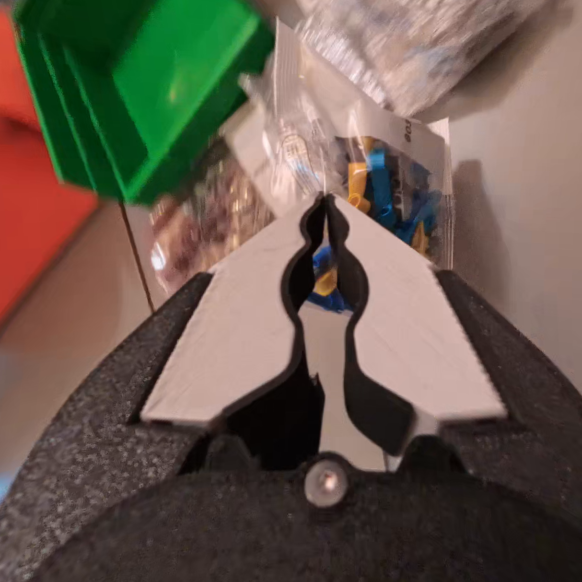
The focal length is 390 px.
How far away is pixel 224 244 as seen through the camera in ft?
1.09

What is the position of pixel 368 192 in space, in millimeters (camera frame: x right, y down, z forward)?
(33, -42, 151)

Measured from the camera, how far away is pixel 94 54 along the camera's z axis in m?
0.49

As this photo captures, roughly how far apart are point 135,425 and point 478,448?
2.14 inches

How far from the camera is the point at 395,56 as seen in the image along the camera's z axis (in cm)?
22.0

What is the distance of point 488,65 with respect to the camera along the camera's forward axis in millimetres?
219

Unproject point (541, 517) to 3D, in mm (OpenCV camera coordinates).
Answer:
(32, 28, 50)

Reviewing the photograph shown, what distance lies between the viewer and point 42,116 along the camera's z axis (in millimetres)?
368

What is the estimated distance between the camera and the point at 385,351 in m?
0.08

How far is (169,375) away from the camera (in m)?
0.08

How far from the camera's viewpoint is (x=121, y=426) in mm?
69

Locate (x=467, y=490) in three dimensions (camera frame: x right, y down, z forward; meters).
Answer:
(0.024, 0.025, 0.053)

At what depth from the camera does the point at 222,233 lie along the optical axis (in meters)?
0.34

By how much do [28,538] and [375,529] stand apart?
1.75 inches
